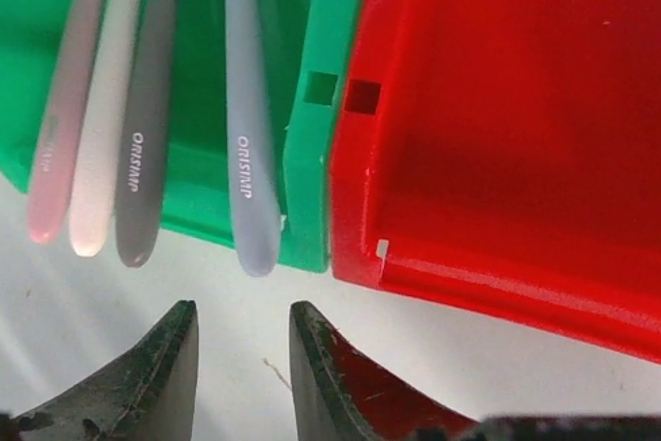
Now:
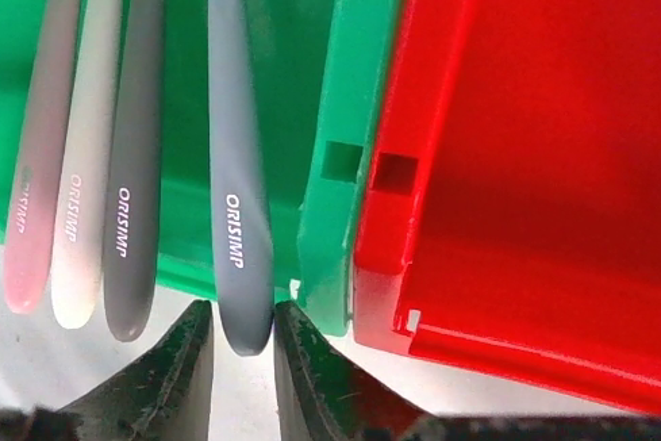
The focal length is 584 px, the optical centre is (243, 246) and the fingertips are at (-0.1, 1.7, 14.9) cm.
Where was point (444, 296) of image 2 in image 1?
[409, 231]
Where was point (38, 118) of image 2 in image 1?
[66, 69]
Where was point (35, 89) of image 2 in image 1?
[65, 45]
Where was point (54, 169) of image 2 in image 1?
[77, 118]
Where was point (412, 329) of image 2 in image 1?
[382, 256]
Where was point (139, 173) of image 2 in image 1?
[152, 120]
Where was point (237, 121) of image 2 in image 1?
[248, 69]
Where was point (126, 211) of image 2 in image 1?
[139, 152]
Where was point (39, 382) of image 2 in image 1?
[46, 335]
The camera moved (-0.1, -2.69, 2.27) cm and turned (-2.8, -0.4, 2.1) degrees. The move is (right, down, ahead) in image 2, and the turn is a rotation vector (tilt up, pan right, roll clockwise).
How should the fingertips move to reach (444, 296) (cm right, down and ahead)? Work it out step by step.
In image 1: (409, 231)
Lens distortion: small
Corrected for the turn = (409, 231) rotated by (2.8, 0.4, -2.1) degrees = (413, 196)
Disparity in y = 196 − 296 = -100 px
Pixels from centre = 196 − 246 = -50 px
Depth = (focal length × move down − pixels from centre × move ahead) / disparity = (584 × (-2.69) − (-50) × 2.27) / (-100) = (-1570.96 − (-113.5)) / (-100) = -1457.46 / (-100) = 14.6 cm
Right of the camera = (x − centre x) × depth / focal length = (444 − 243) × 14.6 / 584 = 5.0 cm
Down from the camera = (y − centre y) × depth / focal length = (296 − 246) × 14.6 / 584 = 1.2 cm
Offset = (right, down, depth) − fingertips = (5.0, 1.2, 14.6) − (-0.1, 1.7, 14.9) = (5.1, -0.5, -0.3) cm
Between the fingers? no
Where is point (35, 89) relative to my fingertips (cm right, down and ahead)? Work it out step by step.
In image 1: (65, 45)
Lens distortion: small
Corrected for the turn = (65, 45) rotated by (2.8, 0.4, -2.1) degrees = (58, 20)
Disparity in y = 20 − 89 = -69 px
Pixels from centre = 20 − 246 = -226 px
Depth = (focal length × move down − pixels from centre × move ahead) / disparity = (584 × (-2.69) − (-226) × 2.27) / (-69) = (-1570.96 − (-513.02)) / (-69) = -1057.94 / (-69) = 15.3 cm
Right of the camera = (x − centre x) × depth / focal length = (35 − 243) × 15.3 / 584 = -5.4 cm
Down from the camera = (y − centre y) × depth / focal length = (89 − 246) × 15.3 / 584 = -4.1 cm
Offset = (right, down, depth) − fingertips = (-5.4, -4.1, 15.3) − (-0.1, 1.7, 14.9) = (-5.3, -5.8, 0.4) cm
Between the fingers? no
